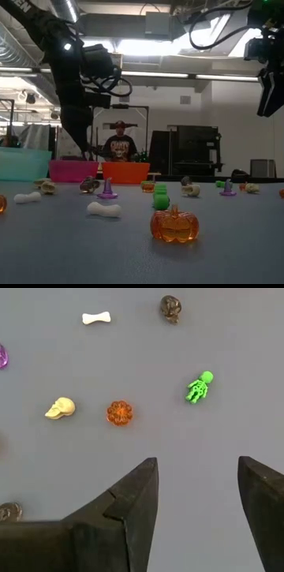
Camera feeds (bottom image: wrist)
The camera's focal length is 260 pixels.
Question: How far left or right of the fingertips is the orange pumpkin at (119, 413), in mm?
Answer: 59 mm left.

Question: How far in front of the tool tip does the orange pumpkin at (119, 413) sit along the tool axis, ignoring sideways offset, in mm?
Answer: 126 mm.

